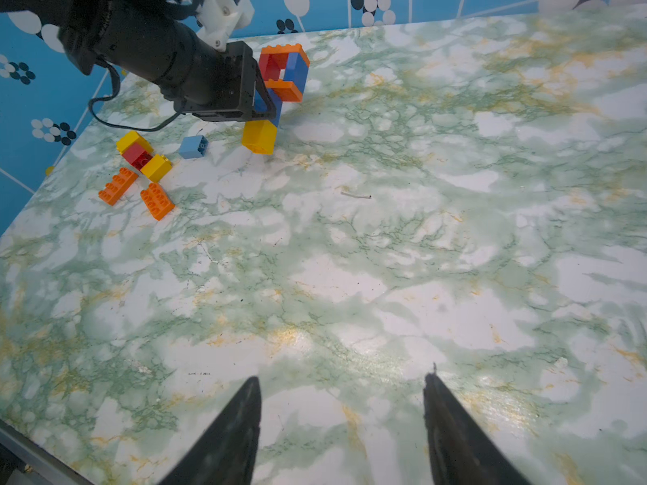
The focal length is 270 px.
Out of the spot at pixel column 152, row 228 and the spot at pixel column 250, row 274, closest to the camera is the spot at pixel column 250, row 274.
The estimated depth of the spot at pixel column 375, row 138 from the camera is 38.2cm.
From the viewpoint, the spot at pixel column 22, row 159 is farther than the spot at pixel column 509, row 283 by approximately 29.2cm.
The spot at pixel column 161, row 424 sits 29.3cm from the camera.
